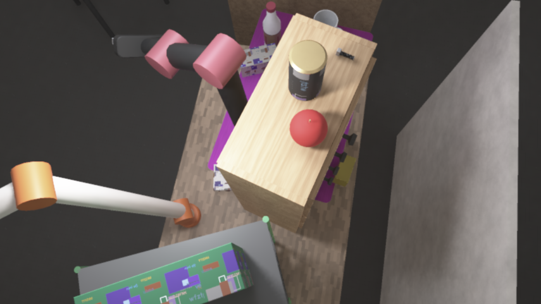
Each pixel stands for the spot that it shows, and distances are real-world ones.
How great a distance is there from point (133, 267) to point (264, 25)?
3.003 ft

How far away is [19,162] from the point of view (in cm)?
210.1

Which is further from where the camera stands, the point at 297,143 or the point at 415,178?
the point at 415,178

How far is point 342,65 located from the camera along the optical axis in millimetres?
806

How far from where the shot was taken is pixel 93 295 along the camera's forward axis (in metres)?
0.525

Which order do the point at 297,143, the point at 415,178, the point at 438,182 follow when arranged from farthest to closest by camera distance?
1. the point at 415,178
2. the point at 438,182
3. the point at 297,143

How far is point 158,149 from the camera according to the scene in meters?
2.097

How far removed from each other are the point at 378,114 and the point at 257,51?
972 mm

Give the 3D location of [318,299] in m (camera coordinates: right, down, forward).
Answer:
(0.146, 0.450, 1.209)

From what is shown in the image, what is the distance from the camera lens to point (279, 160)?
75.3 cm

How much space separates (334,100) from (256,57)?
0.652 metres

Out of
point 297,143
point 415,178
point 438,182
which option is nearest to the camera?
point 297,143

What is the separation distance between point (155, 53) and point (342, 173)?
2.205 ft

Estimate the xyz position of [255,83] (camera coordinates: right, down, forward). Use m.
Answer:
(-0.052, -0.245, 1.422)

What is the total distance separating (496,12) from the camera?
226.8 centimetres

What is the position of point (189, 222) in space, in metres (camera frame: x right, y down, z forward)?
(-0.256, 0.222, 1.253)

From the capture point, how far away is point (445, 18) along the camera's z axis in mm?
2267

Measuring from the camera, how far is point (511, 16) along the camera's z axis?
1.019m

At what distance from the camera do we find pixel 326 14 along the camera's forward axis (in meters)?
1.389

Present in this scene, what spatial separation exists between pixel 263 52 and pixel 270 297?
0.924 meters

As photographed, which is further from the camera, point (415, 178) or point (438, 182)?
point (415, 178)

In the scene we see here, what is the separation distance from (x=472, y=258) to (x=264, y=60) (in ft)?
2.848
